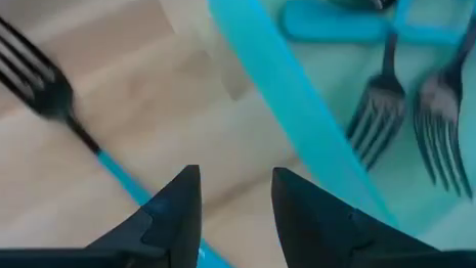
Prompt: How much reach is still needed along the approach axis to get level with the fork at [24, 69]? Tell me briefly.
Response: To be level with the fork at [24, 69], the gripper must still advance 5.1 centimeters.

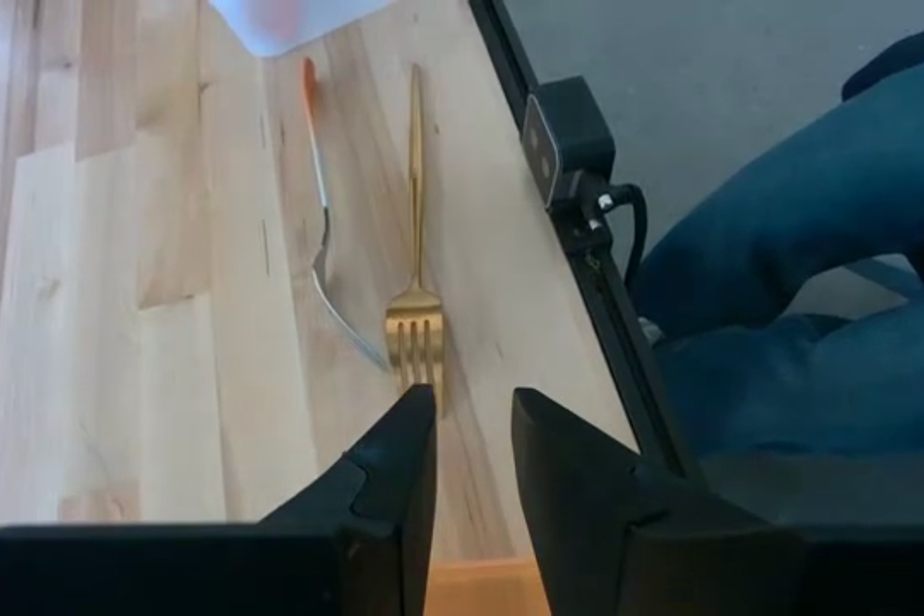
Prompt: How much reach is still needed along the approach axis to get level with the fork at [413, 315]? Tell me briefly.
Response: To be level with the fork at [413, 315], the gripper must still advance 14.9 centimeters.

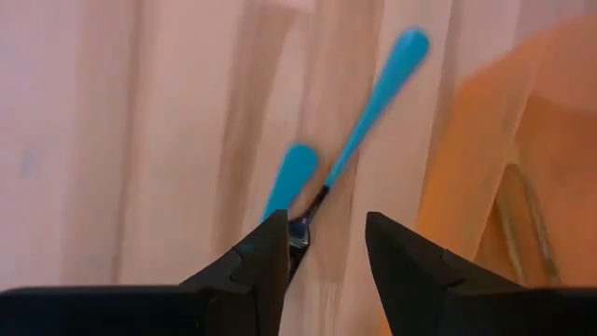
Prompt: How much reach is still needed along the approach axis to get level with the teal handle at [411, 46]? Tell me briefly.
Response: To be level with the teal handle at [411, 46], the gripper must still advance 11.2 centimeters.

